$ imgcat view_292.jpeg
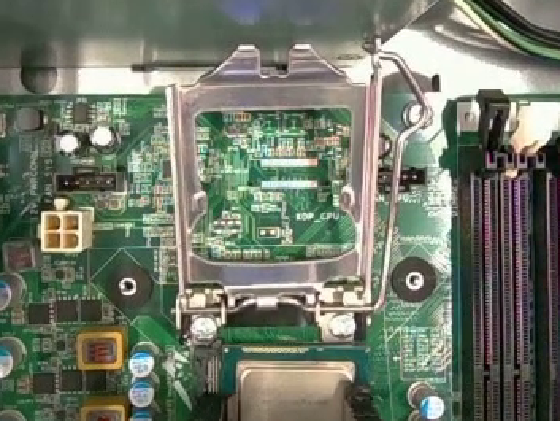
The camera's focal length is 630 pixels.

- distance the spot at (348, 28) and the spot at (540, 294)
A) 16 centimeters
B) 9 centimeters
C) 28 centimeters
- B
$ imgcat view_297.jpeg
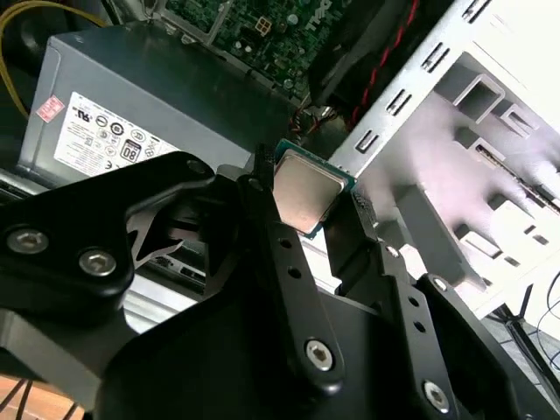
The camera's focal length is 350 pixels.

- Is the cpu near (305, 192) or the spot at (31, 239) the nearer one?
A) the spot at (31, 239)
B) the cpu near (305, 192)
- A
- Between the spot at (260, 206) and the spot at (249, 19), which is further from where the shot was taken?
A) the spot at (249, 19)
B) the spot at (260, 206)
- A
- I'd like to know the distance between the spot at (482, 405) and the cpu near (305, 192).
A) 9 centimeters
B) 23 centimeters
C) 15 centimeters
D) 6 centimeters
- A
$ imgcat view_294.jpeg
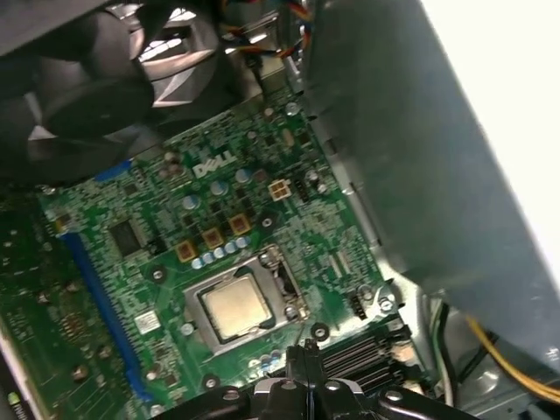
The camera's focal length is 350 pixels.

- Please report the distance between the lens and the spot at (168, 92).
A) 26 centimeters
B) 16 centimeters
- B
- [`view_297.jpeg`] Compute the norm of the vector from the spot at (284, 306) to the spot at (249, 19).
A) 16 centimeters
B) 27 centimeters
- B
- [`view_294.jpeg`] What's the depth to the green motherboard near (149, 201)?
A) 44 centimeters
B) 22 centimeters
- B
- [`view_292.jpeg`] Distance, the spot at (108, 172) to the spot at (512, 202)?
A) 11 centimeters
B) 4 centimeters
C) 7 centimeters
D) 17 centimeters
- A
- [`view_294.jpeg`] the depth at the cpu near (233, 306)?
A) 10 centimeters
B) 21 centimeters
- B
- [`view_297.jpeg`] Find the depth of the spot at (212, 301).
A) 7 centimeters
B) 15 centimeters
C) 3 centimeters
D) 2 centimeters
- A
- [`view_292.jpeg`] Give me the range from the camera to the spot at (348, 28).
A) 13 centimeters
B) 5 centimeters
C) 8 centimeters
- A
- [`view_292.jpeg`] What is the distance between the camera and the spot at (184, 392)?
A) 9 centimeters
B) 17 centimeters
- B
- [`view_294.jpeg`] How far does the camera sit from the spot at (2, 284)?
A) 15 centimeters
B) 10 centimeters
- A
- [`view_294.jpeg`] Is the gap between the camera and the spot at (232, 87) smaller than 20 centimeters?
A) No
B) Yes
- B
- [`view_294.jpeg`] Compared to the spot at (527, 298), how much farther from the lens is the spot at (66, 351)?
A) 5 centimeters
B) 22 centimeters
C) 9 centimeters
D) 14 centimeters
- C
